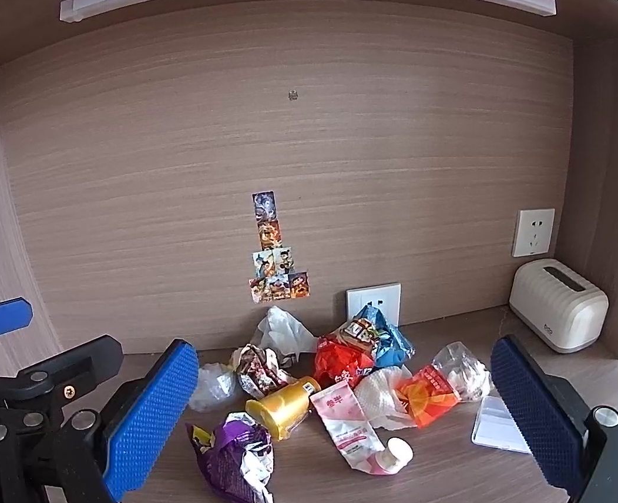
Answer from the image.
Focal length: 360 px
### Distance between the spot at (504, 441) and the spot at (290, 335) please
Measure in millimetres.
323 mm

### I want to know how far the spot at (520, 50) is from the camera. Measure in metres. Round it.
Close to 0.42 m.

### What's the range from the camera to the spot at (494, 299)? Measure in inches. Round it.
Close to 23 in.

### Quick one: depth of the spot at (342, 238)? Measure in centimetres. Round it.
About 51 cm.

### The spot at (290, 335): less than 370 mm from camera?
no

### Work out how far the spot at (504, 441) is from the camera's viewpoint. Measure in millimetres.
Roughly 337 mm from the viewpoint.

